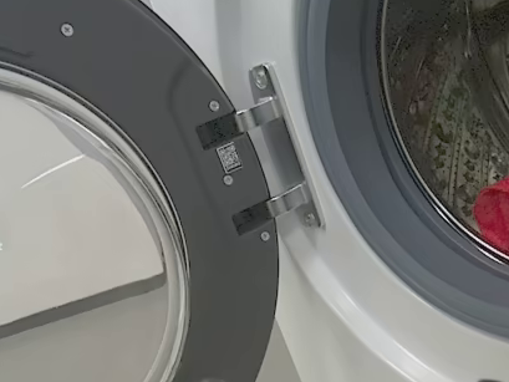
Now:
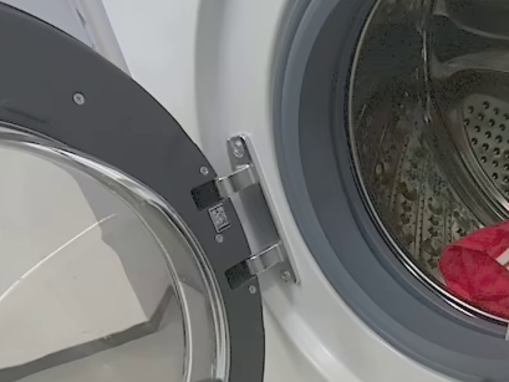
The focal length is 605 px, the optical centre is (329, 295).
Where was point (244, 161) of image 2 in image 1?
[267, 92]
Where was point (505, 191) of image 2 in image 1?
out of view
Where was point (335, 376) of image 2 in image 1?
[359, 326]
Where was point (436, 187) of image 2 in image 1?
[473, 129]
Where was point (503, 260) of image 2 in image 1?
out of view
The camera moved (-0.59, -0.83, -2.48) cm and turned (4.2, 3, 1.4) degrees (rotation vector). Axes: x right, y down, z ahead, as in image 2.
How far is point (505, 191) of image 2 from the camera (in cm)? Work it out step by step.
Same point in image 1: out of view, so can't triangulate
Depth by eye ~ 67.2 cm
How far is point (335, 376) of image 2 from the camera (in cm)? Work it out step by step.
Same point in image 1: (359, 326)
Lens distortion: small
Without the rotation = (359, 326) rotated by (-4.2, -3, -1.4) degrees = (329, 370)
Parallax in x = 329 - 335 = -6 px, too small to triangulate
Depth by eye ~ 53.8 cm
